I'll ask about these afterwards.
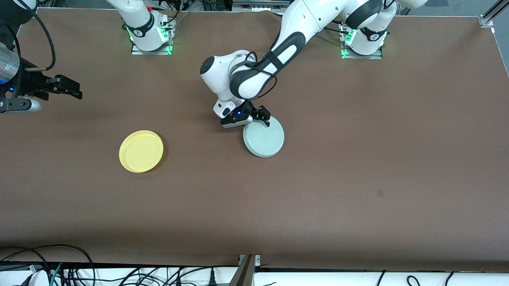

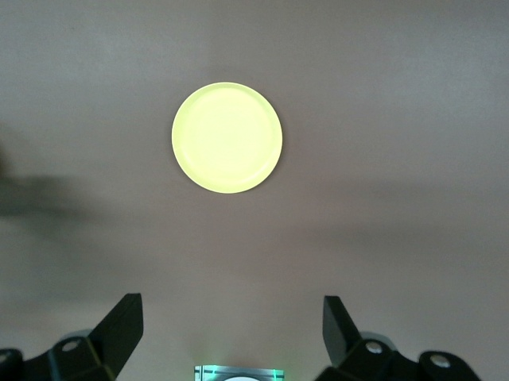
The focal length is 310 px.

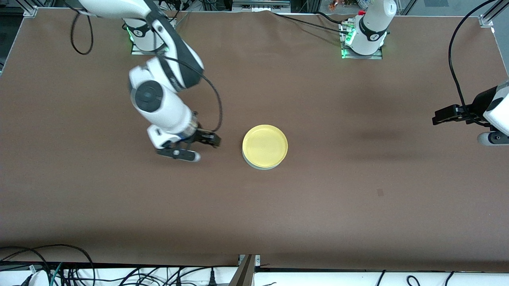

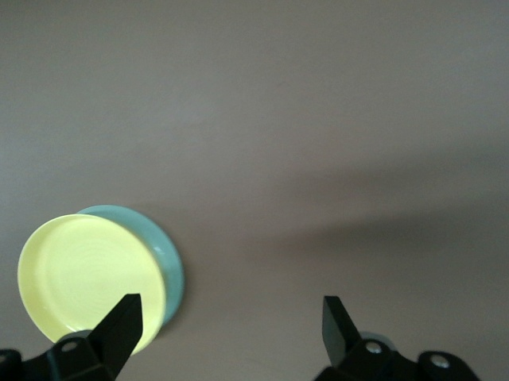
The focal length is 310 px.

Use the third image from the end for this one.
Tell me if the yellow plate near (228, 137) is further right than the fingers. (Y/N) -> N.
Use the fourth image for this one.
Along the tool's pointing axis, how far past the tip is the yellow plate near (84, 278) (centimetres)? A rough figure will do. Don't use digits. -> Nineteen centimetres.
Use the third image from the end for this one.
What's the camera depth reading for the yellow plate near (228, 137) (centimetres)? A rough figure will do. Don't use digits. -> Fifty-two centimetres.
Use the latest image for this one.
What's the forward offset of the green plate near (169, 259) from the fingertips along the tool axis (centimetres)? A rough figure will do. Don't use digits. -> Twenty centimetres.
